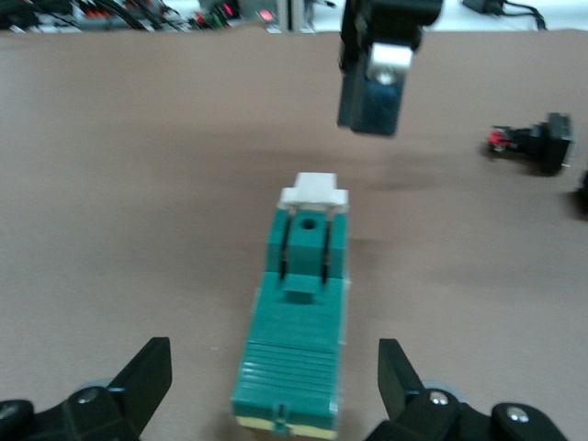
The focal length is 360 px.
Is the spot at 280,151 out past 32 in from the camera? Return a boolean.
false
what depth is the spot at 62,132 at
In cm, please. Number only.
37
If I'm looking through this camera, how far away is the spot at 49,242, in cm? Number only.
26
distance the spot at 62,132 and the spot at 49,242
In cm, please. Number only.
17
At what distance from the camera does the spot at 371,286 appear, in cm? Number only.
22
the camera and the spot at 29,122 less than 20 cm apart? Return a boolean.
false
